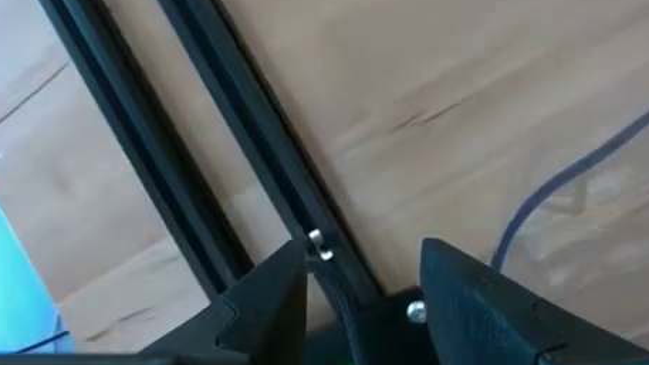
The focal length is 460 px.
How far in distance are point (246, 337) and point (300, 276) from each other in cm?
2.6

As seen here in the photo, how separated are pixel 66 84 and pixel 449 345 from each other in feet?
0.80

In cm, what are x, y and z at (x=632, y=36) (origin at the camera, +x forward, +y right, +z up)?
(17.6, 12.0, 5.7)

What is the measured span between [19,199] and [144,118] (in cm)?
11.3

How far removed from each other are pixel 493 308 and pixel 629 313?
0.531 feet

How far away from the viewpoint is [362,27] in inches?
8.03

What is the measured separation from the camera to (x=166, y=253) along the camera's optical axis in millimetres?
246

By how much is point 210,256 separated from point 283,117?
0.246 ft

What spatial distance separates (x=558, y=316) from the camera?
6.9cm

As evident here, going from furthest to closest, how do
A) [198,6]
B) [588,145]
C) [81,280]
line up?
[81,280] → [198,6] → [588,145]

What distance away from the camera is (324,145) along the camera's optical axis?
0.22 meters

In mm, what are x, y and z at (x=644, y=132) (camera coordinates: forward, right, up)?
(180, 127, 20)

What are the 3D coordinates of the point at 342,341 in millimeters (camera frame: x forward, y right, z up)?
(206, 8, -71)

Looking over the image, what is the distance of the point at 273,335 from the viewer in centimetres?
6.6

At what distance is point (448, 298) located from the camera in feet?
0.29

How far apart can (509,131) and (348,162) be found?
0.07 metres

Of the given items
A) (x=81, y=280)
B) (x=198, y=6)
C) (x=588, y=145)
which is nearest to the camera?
(x=588, y=145)

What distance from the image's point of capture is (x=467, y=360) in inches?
3.17

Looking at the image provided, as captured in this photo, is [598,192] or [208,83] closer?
[598,192]

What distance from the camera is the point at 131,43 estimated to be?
23.3cm

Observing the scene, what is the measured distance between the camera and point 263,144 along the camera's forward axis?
0.21 m

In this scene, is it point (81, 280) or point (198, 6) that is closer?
point (198, 6)
